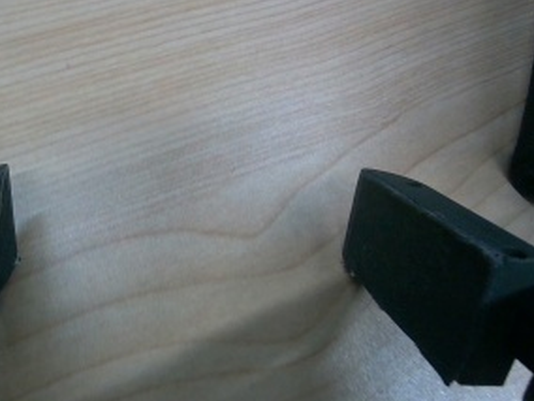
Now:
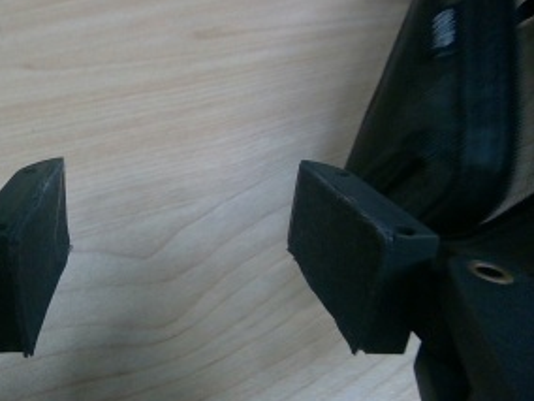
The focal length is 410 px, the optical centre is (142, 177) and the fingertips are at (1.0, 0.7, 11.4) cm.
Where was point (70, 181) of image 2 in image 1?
[125, 135]
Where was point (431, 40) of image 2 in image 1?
out of view
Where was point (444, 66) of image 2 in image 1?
out of view
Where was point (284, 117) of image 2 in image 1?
[415, 25]
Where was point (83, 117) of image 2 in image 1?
[136, 42]
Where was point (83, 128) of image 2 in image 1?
[138, 58]
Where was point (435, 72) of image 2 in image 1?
out of view
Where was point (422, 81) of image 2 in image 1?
out of view
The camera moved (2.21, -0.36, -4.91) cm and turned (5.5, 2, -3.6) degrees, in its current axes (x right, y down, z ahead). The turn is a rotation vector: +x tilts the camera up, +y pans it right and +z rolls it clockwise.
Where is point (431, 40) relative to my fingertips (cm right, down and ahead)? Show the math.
In image 1: out of view, so can't triangulate
Estimated depth ~ 12.8 cm
Right of the camera = (x - centre x) * depth / focal length = (431 - 142) * 12.8 / 410 = 9.0 cm
Down from the camera = (y - centre y) * depth / focal length = (40 - 177) * 12.8 / 410 = -4.3 cm
From the fingertips = (right, down, depth) - fingertips = (9.0, -4.3, 12.8) - (1.0, 0.7, 11.4) = (8.0, -5.0, 1.4) cm
Between the fingers? no
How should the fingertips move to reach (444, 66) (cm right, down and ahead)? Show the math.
In image 1: out of view, so can't triangulate
Estimated depth ~ 12.0 cm
Right of the camera = (x - centre x) * depth / focal length = (444 - 142) * 12.0 / 410 = 8.8 cm
Down from the camera = (y - centre y) * depth / focal length = (66 - 177) * 12.0 / 410 = -3.2 cm
From the fingertips = (right, down, depth) - fingertips = (8.8, -3.2, 12.0) - (1.0, 0.7, 11.4) = (7.8, -3.9, 0.6) cm
Between the fingers? no
